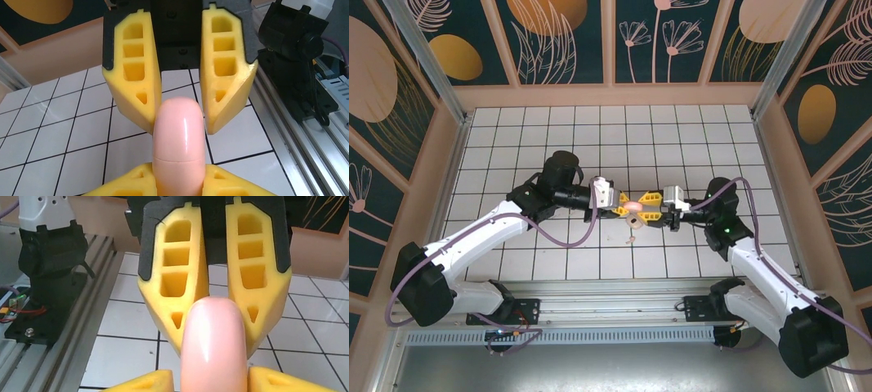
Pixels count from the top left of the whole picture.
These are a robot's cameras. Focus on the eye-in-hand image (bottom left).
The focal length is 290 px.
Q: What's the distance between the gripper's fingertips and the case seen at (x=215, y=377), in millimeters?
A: 15 millimeters
